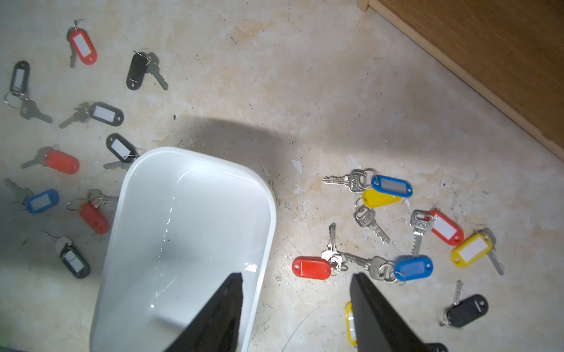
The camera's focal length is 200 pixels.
Vertical direction in the photo, the black-tagged key seen at <120, 147> to the red-tagged key seen at <308, 267>: down.
If the robot picked up the red-tagged key seen at <308, 267>, it would carry it to the black tag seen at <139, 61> by moving it to the left in the frame.
Toward the black-tagged key seen at <120, 147>, the black tag must move in the image in this vertical direction: down.
